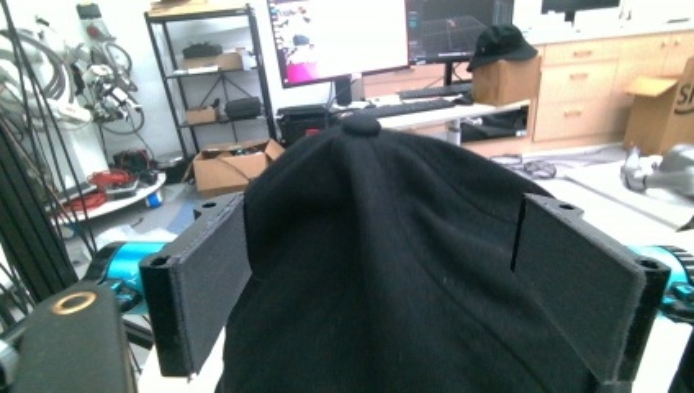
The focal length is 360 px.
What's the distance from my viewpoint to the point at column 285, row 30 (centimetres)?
Approximately 150 cm.
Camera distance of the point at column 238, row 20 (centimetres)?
Approximately 278 cm.
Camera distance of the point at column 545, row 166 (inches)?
Approximately 101 in.
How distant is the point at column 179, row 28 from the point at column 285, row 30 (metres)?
Approximately 1.75 m.
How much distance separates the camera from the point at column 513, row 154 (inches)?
Approximately 110 in.
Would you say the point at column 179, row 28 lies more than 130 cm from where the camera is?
Yes.
